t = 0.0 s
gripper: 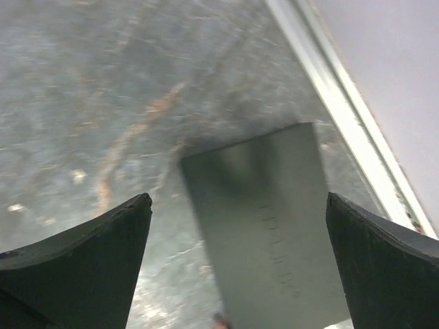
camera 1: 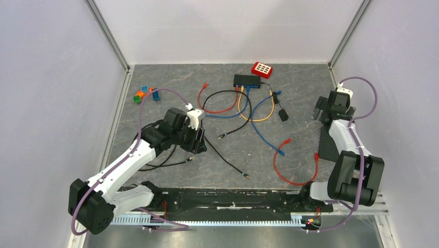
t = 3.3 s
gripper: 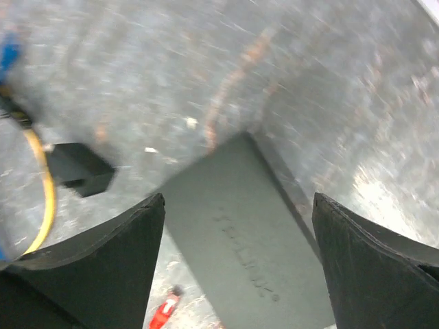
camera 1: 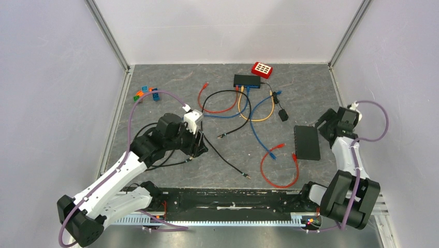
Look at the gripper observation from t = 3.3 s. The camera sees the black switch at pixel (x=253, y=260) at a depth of 9.5 inches.
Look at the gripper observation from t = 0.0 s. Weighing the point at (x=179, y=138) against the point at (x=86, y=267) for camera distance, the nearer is the point at (x=86, y=267).
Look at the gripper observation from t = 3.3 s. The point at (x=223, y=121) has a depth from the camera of 9.8 inches.
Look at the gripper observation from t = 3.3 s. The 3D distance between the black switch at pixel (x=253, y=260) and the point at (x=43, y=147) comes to 9.5 inches.
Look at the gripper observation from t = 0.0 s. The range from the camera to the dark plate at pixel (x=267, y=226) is 8.3 inches.
